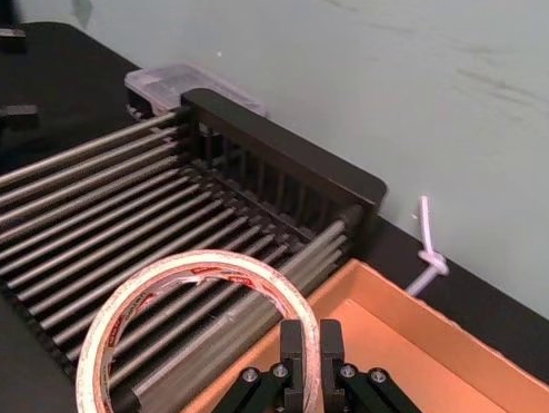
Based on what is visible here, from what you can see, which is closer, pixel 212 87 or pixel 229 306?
pixel 229 306

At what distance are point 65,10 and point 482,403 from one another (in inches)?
33.34

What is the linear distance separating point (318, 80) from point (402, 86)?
95mm

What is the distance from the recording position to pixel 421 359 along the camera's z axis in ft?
1.022

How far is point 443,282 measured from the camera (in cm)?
37.1

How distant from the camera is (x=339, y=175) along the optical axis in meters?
0.329

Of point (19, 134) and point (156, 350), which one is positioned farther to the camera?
point (19, 134)

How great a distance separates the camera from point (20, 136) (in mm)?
488

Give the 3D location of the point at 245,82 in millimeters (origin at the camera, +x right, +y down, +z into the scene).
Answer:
(-34, -145, 512)

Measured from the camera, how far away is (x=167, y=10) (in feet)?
1.849

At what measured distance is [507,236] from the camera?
1.153 feet

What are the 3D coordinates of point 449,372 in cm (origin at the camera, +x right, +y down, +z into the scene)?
(12.4, 11.7, 30.4)

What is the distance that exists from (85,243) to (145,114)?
20.7 cm

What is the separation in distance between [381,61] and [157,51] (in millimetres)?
368

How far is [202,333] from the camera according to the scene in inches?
9.03

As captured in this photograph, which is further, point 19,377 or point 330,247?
point 330,247

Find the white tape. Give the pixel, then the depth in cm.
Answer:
(193, 264), 19.0 cm

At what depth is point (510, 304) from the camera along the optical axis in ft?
1.171
